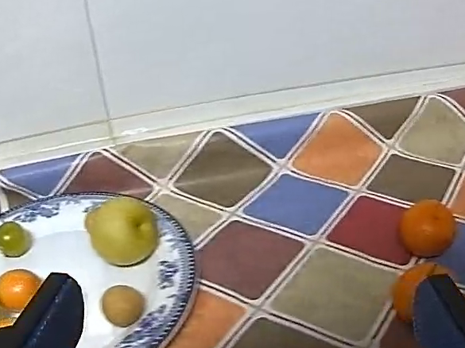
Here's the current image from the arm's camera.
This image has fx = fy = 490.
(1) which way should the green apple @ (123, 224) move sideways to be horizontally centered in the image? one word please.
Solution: Right
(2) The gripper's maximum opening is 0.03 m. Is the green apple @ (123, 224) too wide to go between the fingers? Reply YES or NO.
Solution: YES
